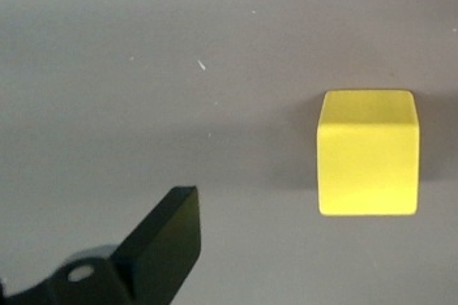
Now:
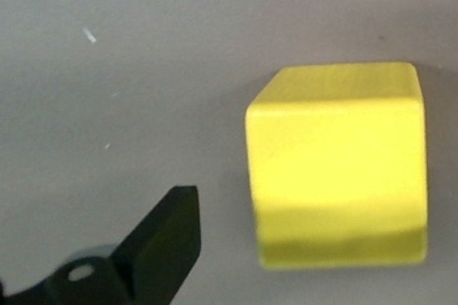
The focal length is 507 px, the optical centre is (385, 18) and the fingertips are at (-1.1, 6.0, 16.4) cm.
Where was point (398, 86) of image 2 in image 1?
[403, 114]
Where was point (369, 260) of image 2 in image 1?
[384, 213]
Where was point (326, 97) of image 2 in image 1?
[362, 120]
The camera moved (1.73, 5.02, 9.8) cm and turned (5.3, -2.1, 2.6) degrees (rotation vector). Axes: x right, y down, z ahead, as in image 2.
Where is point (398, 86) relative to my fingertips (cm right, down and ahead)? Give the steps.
In image 1: (403, 114)
Lens distortion: small
Corrected for the turn = (403, 114) rotated by (-5.3, 2.1, -2.6) degrees = (428, 162)
Shift in y = 162 - 86 = 76 px
Pixels from centre = 162 - 18 = 144 px
Depth = (focal length * move down - pixels from centre * move ahead) / shift = (507 * 5.02 - 144 * 9.8) / 76 = (2545.14 - 1411.2) / 76 = 1133.94 / 76 = 14.9 cm
Right of the camera = (x - centre x) * depth / focal length = (398 - 385) * 14.9 / 507 = 0.4 cm
Down from the camera = (y - centre y) * depth / focal length = (86 - 18) * 14.9 / 507 = 2.0 cm
Offset = (right, down, depth) - fingertips = (0.4, 2.0, 14.9) - (-1.1, 6.0, 16.4) = (1.5, -4.0, -1.5) cm
Between the fingers? no
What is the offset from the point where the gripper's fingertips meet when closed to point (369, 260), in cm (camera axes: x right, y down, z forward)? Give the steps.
In image 1: (384, 213)
Lens distortion: small
Corrected for the turn = (384, 213) rotated by (-5.3, 2.1, -2.6) degrees = (413, 269)
Shift in x = 413 - 369 = 44 px
Pixels from centre = 413 - 385 = 28 px
Depth = (focal length * move right - pixels from centre * move ahead) / shift = (507 * 1.73 - 28 * 9.8) / 44 = (877.11 - 274.4) / 44 = 602.71 / 44 = 13.7 cm
Right of the camera = (x - centre x) * depth / focal length = (369 - 385) * 13.7 / 507 = -0.4 cm
Down from the camera = (y - centre y) * depth / focal length = (260 - 18) * 13.7 / 507 = 6.5 cm
Offset = (right, down, depth) - fingertips = (-0.4, 6.5, 13.7) - (-1.1, 6.0, 16.4) = (0.7, 0.5, -2.7) cm
Between the fingers? maybe
